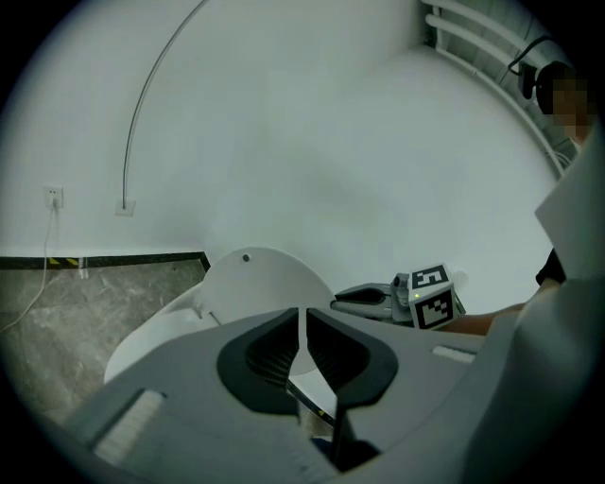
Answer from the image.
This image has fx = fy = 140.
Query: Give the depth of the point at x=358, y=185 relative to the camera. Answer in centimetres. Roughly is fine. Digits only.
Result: 59
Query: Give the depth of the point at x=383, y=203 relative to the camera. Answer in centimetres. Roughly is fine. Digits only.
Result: 56
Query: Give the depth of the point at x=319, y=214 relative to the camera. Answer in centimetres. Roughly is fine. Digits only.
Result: 66
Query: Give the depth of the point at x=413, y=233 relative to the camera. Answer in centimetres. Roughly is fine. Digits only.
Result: 51
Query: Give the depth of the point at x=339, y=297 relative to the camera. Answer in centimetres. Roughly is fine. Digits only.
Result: 24
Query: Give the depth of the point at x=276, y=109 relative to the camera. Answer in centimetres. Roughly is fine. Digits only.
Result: 57
